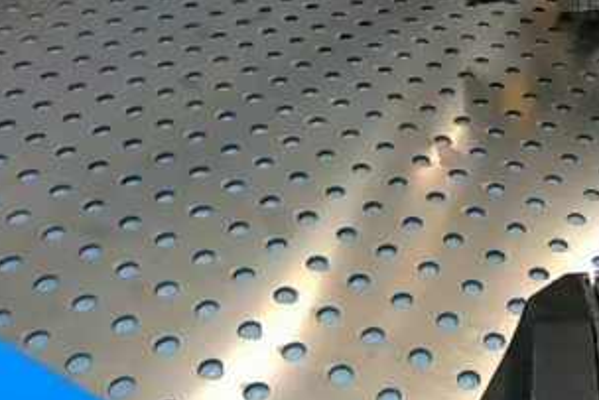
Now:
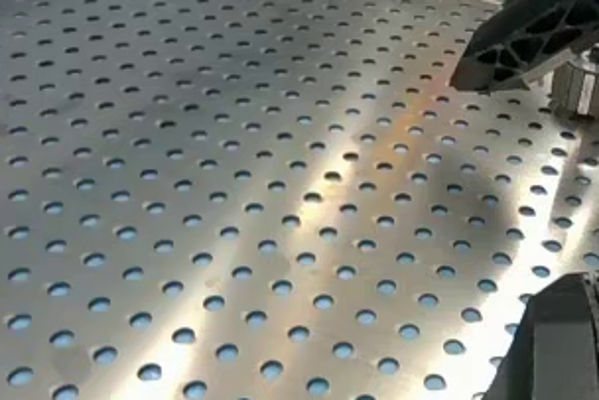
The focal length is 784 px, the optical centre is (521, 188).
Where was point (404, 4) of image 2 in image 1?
out of view
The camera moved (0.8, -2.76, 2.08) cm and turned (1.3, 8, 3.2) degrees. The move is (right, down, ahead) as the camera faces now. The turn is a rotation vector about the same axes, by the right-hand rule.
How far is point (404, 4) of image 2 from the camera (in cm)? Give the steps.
Match in image 1: out of view, so can't triangulate
Depth by eye ≈ 40.3 cm
